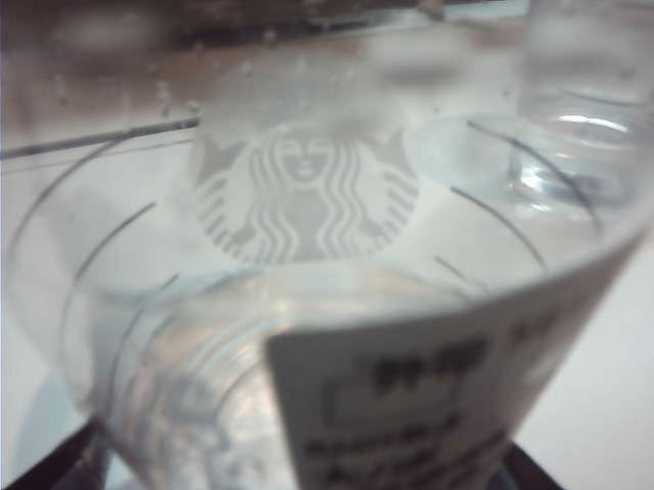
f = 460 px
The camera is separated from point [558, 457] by one hundred twenty-two millimetres.
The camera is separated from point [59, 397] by one hundred thirty-five millimetres.
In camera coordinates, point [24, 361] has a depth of one hundred forty-five millimetres.
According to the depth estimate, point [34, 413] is one hundred thirty millimetres from the camera.
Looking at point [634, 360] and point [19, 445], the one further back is point [634, 360].
